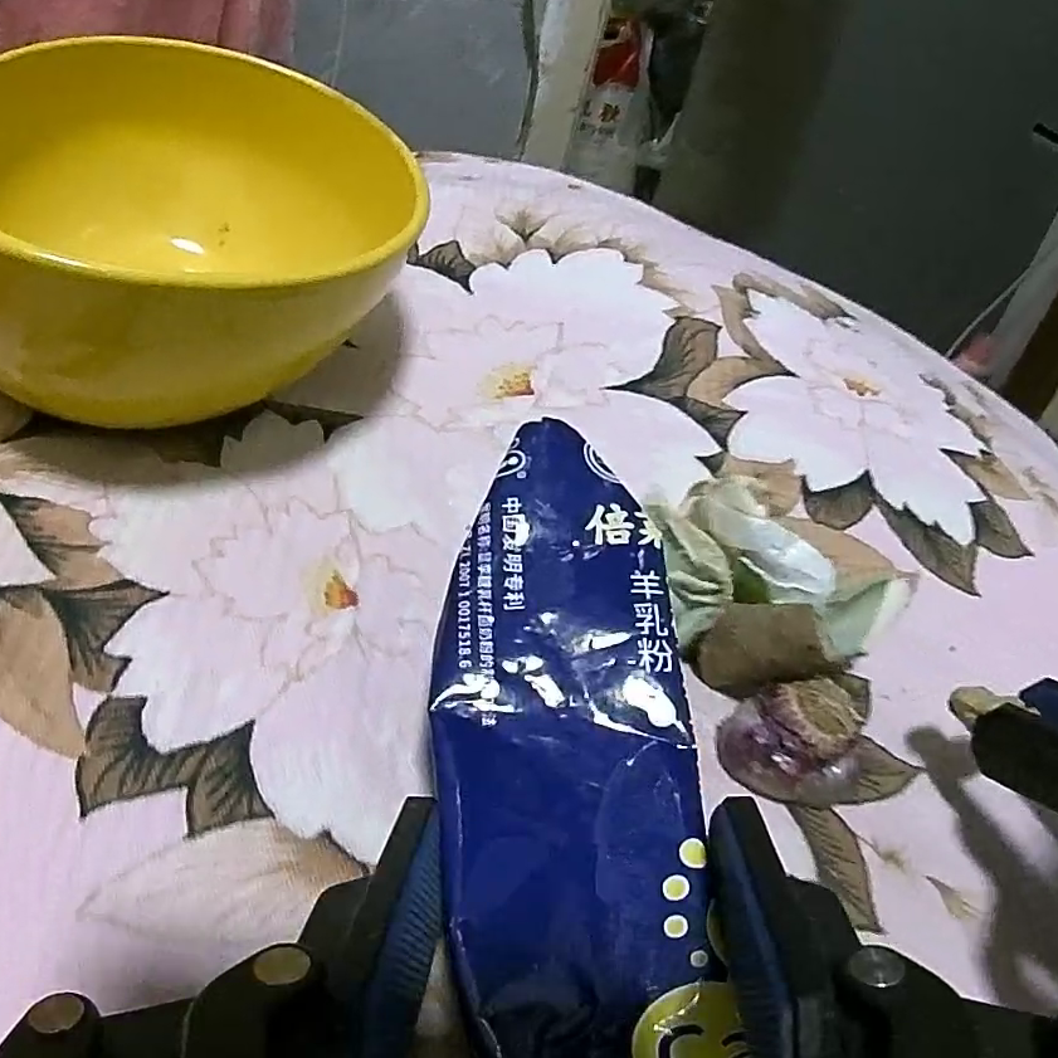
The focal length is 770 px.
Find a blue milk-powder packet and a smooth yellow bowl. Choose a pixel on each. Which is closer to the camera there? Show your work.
Blue milk-powder packet: pixel (584, 941), depth ≈ 10.6 cm
Smooth yellow bowl: pixel (144, 232), depth ≈ 19.1 cm
Depths: 10.6 < 19.1
Answer: blue milk-powder packet
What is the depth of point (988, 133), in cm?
82.9
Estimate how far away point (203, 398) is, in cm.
15.0
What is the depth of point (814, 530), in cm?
21.6
